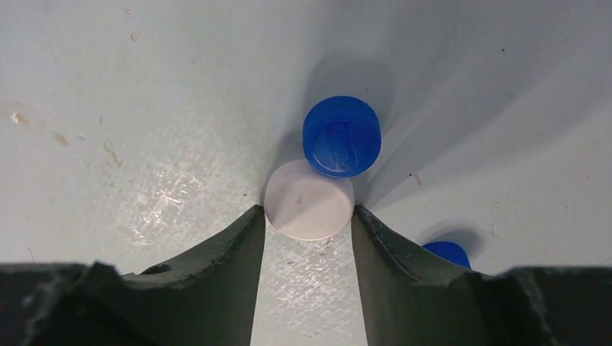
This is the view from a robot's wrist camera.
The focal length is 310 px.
Guess how far the white cap at [309, 200] is from the lens.
about 13.3 centimetres
Calculate the distance from the blue cap at [341, 130] to the white cap at [309, 200].
about 3.6 centimetres
How wide do my fingers need to spread to hold the blue cap at [341, 130]?
about 2.9 centimetres
